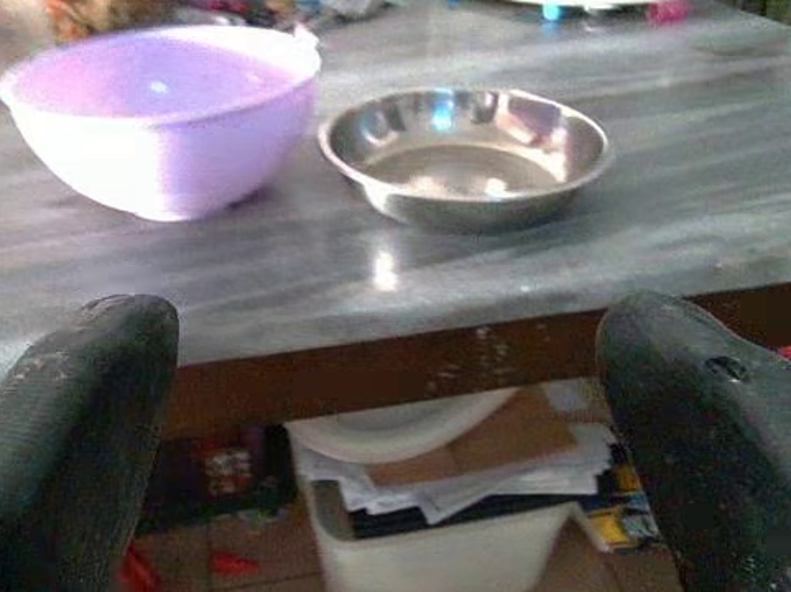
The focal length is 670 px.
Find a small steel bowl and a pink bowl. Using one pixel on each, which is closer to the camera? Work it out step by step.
Small steel bowl: pixel (449, 160), depth ≈ 35.2 cm
Pink bowl: pixel (165, 124), depth ≈ 26.0 cm
Depths: 26.0 < 35.2
Answer: pink bowl
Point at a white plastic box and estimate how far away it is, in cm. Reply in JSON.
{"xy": [482, 559], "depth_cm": 83.6}
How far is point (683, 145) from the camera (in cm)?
38.6
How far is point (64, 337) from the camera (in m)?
0.078
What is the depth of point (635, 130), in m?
0.402
